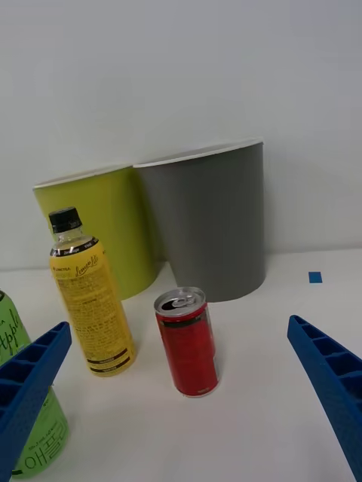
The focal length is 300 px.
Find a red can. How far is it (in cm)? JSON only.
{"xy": [188, 340], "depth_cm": 27.9}
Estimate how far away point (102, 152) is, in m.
0.621
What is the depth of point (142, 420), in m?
0.292
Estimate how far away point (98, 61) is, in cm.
54.8
